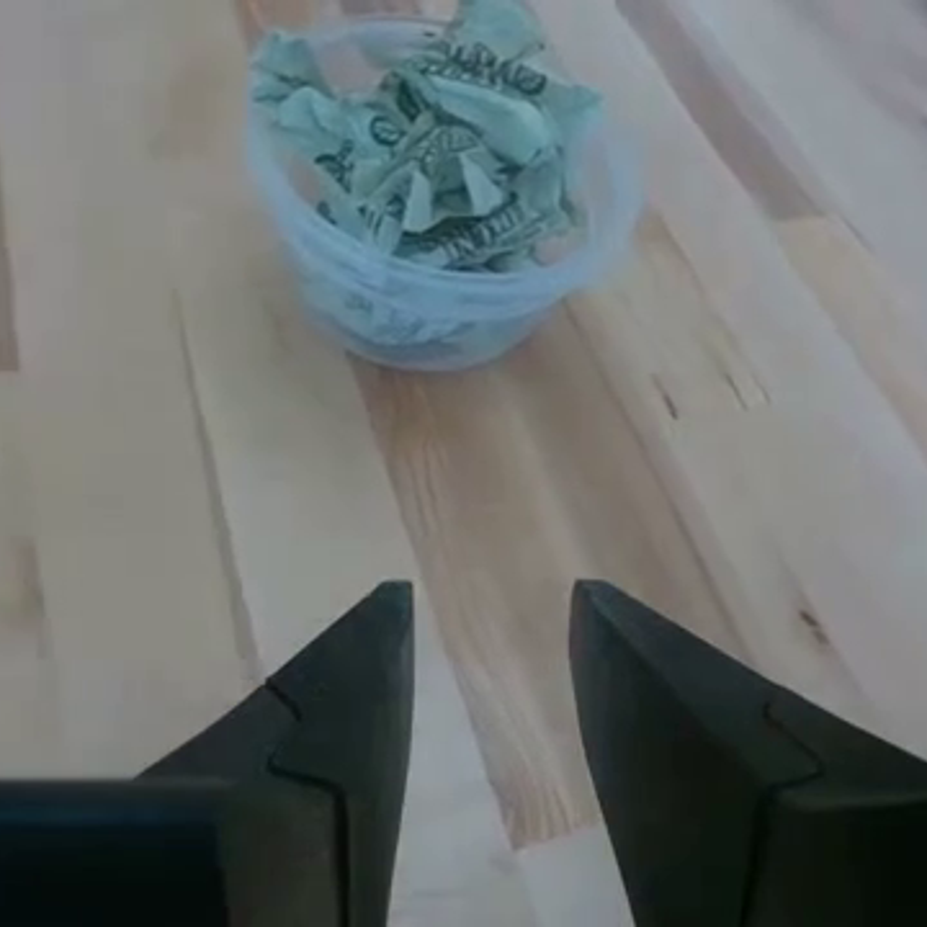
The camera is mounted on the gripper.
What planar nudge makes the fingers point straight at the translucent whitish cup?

Before approaching the translucent whitish cup, the arm must first move 8 millimeters left and 17 millimeters up.

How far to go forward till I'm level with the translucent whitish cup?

Measured along the approach axis, the fingertips are short of the translucent whitish cup by 112 millimeters.

